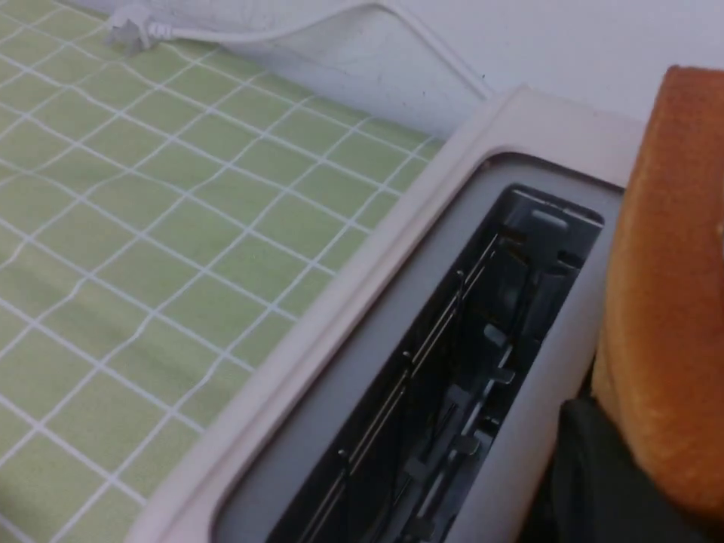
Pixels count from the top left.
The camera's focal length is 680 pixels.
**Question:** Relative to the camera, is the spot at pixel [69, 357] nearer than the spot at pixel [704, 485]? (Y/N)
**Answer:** N

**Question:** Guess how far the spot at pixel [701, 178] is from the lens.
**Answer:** About 15.0 centimeters

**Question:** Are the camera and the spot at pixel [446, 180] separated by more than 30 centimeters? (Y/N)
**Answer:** N

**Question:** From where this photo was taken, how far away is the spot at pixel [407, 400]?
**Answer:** About 17.8 centimeters

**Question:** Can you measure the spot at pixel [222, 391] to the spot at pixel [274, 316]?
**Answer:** About 5.4 centimeters

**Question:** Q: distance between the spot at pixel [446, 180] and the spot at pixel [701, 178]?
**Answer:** About 8.0 centimeters

